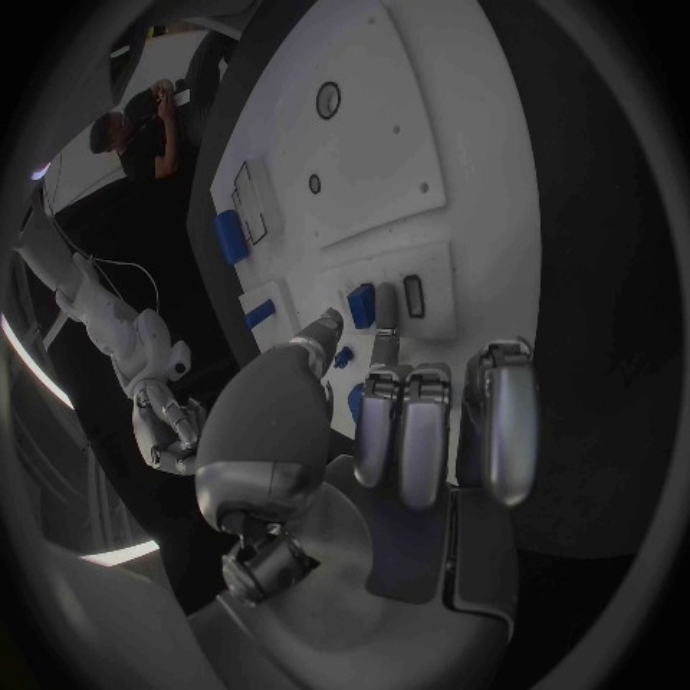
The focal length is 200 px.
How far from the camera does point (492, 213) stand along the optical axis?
76mm

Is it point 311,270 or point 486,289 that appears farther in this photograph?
point 311,270

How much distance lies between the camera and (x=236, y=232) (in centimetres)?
22.2

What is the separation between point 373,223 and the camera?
11.5 cm

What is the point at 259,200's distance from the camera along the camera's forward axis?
0.530 ft

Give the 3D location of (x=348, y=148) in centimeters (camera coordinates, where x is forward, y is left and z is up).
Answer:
(9.9, 0.0, 9.8)

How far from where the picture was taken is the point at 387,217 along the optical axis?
0.11m

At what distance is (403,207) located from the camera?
0.324 feet

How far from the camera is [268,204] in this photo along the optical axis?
167mm

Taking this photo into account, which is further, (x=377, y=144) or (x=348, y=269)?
(x=348, y=269)

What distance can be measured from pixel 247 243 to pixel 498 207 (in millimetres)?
278

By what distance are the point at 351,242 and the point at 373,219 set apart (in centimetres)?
3.1

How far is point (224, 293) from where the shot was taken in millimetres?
414

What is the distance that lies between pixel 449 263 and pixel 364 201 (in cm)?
6.0

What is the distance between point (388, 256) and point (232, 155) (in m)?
0.24

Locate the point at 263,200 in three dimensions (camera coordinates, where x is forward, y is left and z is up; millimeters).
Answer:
(163, 84, 115)

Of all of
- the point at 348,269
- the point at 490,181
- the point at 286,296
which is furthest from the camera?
the point at 286,296

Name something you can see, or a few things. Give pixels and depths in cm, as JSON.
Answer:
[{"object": "small blue peg", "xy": [362, 306], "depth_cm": 13.3}]
